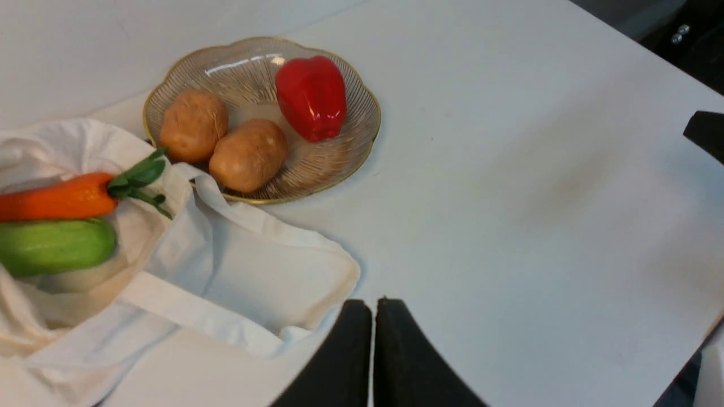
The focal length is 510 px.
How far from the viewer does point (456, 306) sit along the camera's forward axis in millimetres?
489

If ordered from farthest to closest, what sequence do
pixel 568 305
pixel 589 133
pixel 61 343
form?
pixel 589 133
pixel 568 305
pixel 61 343

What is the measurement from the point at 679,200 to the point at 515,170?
0.198m

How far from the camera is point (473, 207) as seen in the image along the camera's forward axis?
0.563m

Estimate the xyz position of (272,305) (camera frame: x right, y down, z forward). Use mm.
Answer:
(-83, 87, 462)

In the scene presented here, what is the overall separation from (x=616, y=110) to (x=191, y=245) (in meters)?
0.580

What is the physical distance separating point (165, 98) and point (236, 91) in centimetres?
8.3

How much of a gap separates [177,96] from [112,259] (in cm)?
17.5

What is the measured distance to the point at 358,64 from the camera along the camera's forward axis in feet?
2.254

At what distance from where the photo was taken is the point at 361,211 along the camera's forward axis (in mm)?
542

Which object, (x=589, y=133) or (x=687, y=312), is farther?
(x=589, y=133)

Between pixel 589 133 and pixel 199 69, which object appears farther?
pixel 589 133

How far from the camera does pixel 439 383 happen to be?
8.0 cm

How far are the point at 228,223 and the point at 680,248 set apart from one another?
48.8 cm

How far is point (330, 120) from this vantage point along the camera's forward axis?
0.542 metres

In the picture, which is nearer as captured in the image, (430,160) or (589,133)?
(430,160)

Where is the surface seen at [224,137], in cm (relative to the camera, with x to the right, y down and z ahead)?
(-13.7, -7.1, 50.2)

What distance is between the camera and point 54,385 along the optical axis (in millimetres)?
392

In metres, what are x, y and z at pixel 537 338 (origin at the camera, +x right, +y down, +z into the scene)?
(0.162, 0.120, 0.480)

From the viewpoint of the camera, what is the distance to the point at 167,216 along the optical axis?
443 mm

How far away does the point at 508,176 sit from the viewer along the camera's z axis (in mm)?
599

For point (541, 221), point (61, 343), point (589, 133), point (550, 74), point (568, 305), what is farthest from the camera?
point (550, 74)

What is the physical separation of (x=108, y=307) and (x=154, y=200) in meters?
0.116
